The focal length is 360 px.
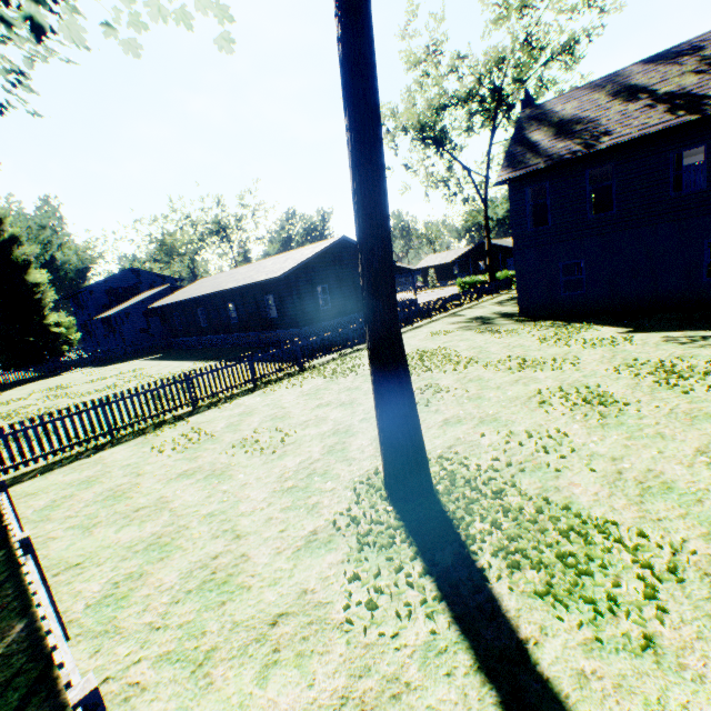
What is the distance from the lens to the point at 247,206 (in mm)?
57094

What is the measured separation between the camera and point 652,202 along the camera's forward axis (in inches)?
572

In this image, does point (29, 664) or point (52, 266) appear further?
point (52, 266)

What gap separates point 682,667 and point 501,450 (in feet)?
11.6

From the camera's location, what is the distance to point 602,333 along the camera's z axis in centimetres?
1272

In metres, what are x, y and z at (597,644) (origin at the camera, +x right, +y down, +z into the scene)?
(1.97, 2.36, 2.90)

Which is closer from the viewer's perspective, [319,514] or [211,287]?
[319,514]

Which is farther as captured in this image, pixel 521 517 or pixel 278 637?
pixel 521 517

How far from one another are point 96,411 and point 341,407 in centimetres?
715

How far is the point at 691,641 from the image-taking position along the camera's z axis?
2811 mm

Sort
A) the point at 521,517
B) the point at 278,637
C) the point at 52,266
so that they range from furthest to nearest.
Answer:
the point at 52,266
the point at 521,517
the point at 278,637

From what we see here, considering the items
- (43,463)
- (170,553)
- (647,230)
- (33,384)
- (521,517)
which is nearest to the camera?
(521,517)

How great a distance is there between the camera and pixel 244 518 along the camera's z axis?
5.47 m

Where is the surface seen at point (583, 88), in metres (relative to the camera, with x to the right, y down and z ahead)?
(11.95, -13.99, 18.61)

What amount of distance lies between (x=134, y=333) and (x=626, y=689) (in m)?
42.4

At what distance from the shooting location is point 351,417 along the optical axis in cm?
891

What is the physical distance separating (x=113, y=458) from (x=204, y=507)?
15.2 feet

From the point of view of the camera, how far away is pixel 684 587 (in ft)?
10.6

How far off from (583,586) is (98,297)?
52.2 m

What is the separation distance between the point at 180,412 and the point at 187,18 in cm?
1086

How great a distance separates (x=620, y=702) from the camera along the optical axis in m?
2.52

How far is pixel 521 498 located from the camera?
188 inches

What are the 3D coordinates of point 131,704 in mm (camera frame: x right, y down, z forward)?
(-1933, 3018, 3070)
